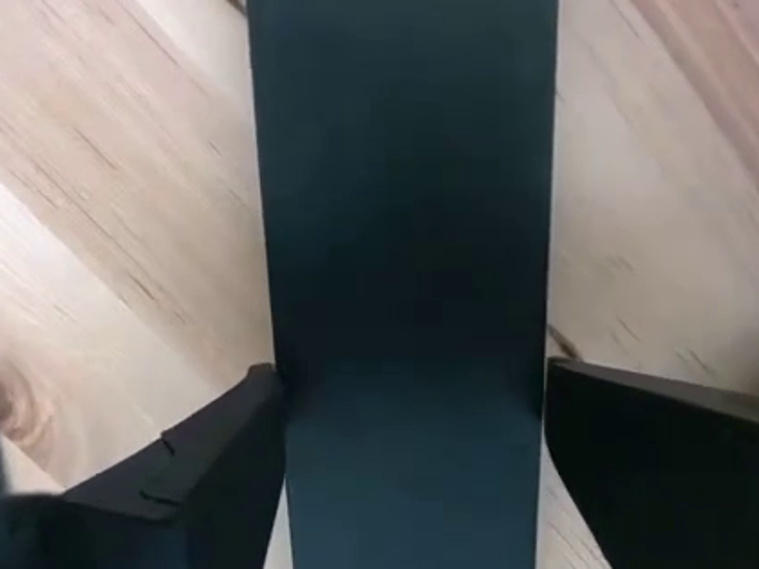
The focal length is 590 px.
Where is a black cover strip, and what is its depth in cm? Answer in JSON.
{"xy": [405, 37], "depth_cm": 9.0}
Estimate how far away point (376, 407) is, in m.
0.10
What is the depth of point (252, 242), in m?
0.11
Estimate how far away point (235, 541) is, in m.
0.07
